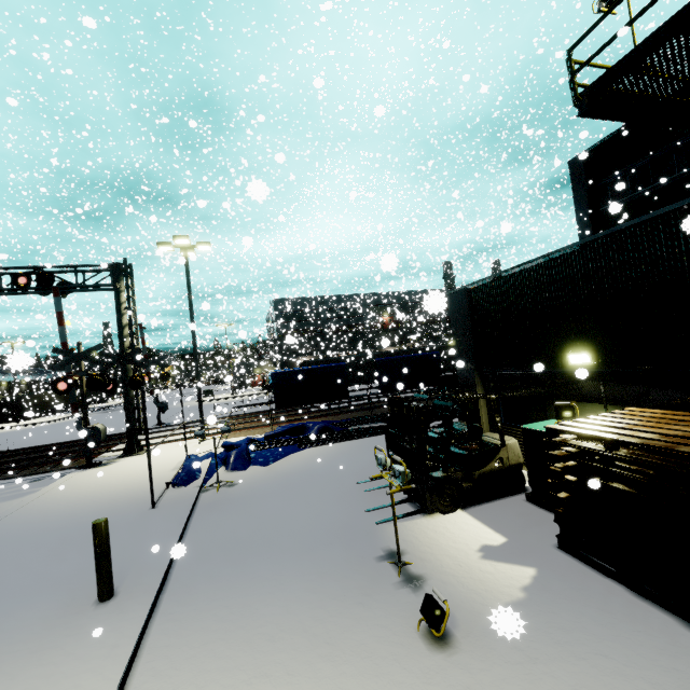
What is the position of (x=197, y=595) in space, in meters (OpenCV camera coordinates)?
(-2.26, 3.85, 5.30)

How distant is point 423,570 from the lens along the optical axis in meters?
5.27

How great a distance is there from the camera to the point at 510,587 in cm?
471

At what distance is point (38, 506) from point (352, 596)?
34.0 feet

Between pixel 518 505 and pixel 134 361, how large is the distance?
51.9 feet

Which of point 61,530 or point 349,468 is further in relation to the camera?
point 349,468

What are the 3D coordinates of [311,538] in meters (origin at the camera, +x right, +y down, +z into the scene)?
(-0.65, 3.72, 6.64)

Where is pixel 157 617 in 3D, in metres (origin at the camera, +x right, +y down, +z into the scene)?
(-2.67, 3.88, 4.92)

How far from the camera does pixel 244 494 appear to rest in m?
9.45

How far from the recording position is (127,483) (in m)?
11.2

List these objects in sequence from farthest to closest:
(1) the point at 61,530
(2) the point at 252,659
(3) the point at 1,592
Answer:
(1) the point at 61,530
(3) the point at 1,592
(2) the point at 252,659

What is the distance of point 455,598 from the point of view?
461 cm

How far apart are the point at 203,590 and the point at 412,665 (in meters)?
3.44

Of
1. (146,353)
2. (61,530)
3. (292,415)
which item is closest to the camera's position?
(61,530)

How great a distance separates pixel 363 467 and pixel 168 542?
18.2 feet

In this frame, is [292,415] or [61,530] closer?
[61,530]

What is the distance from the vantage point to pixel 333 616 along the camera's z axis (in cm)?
454

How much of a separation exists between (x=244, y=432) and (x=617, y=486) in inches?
658

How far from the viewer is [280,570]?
5.70m

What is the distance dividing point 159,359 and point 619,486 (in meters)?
26.9

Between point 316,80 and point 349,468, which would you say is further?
point 349,468

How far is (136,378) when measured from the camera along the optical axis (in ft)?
50.9

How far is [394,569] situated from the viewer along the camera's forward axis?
5379 millimetres
